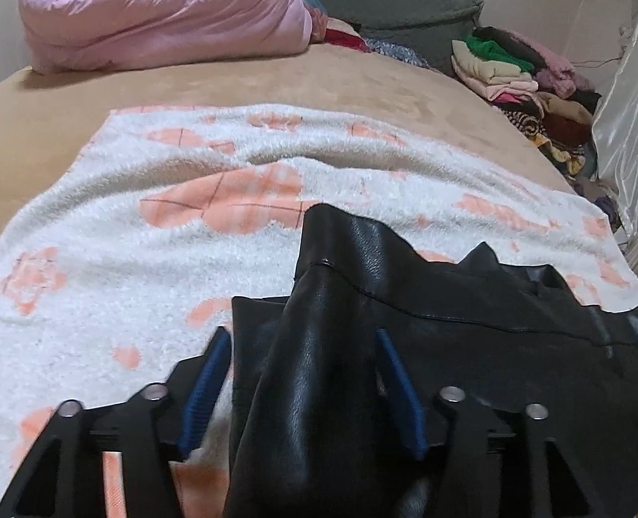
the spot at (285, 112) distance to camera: 0.355m.
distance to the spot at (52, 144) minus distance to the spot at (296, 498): 0.185m.
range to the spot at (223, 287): 0.186m.
